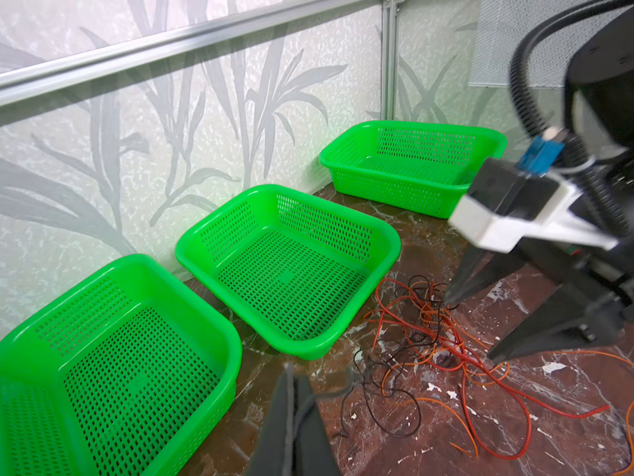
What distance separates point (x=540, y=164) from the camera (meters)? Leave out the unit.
0.160
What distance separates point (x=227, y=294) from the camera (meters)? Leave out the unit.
0.388
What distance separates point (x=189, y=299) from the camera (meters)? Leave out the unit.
0.393
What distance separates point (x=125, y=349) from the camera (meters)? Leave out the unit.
0.449
